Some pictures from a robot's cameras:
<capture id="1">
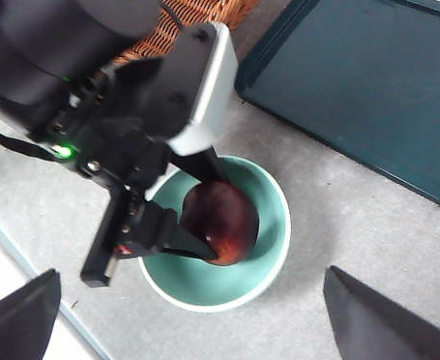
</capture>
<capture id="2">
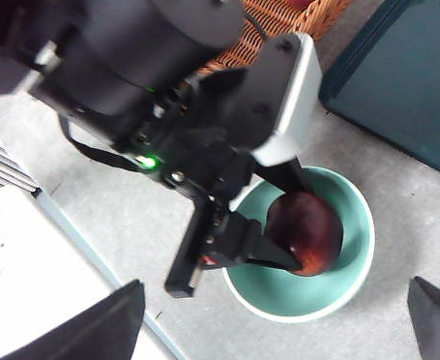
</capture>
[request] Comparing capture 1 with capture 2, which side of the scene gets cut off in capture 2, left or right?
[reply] right
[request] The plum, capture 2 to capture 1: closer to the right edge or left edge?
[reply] left edge
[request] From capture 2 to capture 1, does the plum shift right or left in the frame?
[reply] left
